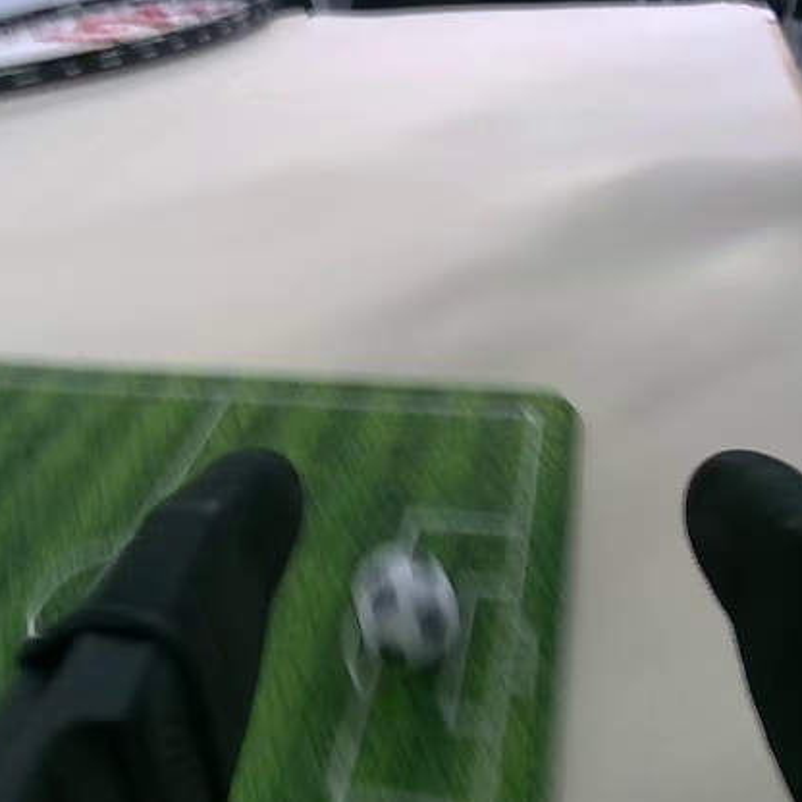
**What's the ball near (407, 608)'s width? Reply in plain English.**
The width across the ball near (407, 608) works out to 23 millimetres.

